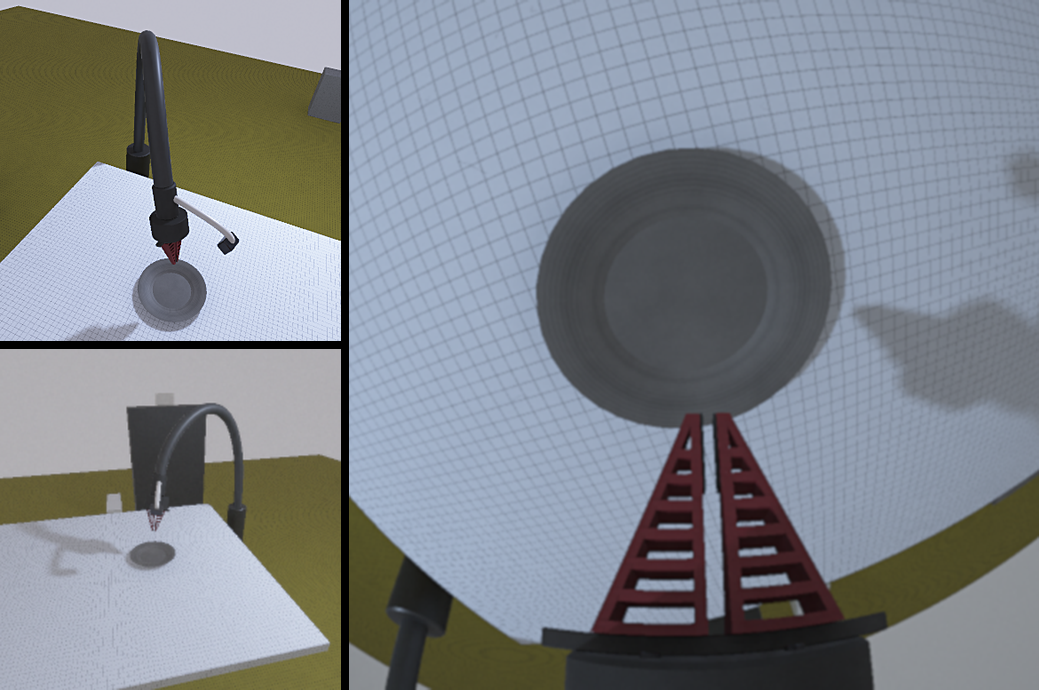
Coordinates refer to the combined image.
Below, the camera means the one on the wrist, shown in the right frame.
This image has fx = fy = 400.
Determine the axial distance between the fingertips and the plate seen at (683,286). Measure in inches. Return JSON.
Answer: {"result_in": 3.8}
